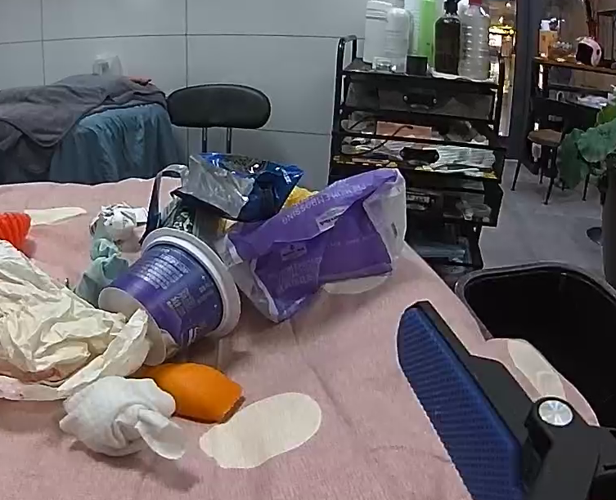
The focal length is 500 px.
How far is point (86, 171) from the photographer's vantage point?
104.1 cm

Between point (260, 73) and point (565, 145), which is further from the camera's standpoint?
point (565, 145)

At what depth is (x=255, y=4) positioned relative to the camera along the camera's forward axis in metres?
1.39

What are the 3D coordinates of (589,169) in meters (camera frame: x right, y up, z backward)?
(1.310, 0.300, -2.028)

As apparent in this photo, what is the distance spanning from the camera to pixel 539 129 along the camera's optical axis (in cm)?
385.2

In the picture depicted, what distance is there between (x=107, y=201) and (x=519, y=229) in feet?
9.02

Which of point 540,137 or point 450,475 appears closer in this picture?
point 450,475

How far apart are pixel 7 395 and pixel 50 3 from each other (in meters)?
1.75

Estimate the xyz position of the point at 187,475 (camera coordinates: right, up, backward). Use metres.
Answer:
(-0.050, -0.108, -0.215)

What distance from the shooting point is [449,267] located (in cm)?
97.9

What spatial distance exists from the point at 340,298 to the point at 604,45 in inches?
182.92

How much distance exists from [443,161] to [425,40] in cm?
33.5

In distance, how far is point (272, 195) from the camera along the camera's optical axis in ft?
1.16

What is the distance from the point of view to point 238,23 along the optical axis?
1425mm

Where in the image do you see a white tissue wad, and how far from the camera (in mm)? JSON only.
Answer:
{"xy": [112, 416], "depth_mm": 210}

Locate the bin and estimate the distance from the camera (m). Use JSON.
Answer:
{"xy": [586, 345], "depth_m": 0.540}

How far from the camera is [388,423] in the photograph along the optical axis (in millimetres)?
250

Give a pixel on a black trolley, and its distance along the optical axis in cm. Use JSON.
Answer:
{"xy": [424, 108], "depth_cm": 96.7}

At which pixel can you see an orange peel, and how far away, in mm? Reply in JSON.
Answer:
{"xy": [199, 391], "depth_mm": 294}

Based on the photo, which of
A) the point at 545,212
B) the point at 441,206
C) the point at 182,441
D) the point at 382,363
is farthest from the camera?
the point at 545,212

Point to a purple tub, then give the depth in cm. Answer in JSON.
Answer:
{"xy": [179, 292], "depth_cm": 31.3}

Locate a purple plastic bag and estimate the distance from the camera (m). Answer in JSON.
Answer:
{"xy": [318, 247], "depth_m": 0.377}

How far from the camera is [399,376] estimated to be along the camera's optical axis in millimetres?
290
